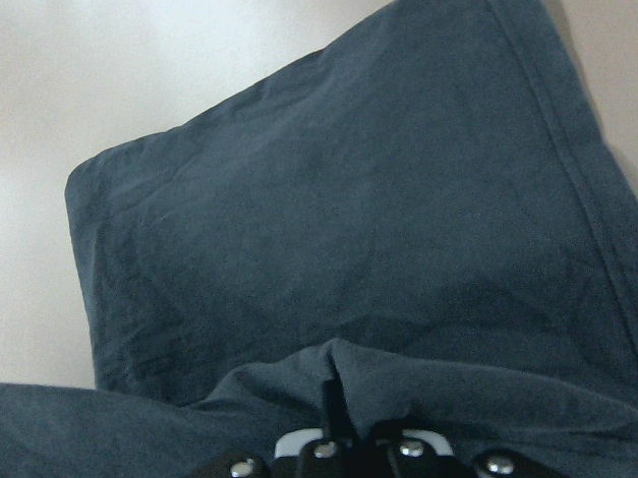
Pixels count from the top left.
> how far away is the surface at (x=538, y=115) from the surface at (x=45, y=281)
Use mm.
398 millimeters
> Tell me whether the surface at (x=45, y=281) is closer to the camera than the surface at (x=419, y=445).
no
> How far from the camera would you say the surface at (x=441, y=200) is? Use mm.
252 millimeters
> Compute the depth of the surface at (x=387, y=410) in camera coordinates. Use mm.
131 millimeters
> Could you estimate how far the surface at (x=102, y=99) is from the camera? Use mm.
423 millimeters
> If you stretched a string from the surface at (x=441, y=200) straight to the surface at (x=102, y=99), how long would it be? Use mm.
329 millimeters
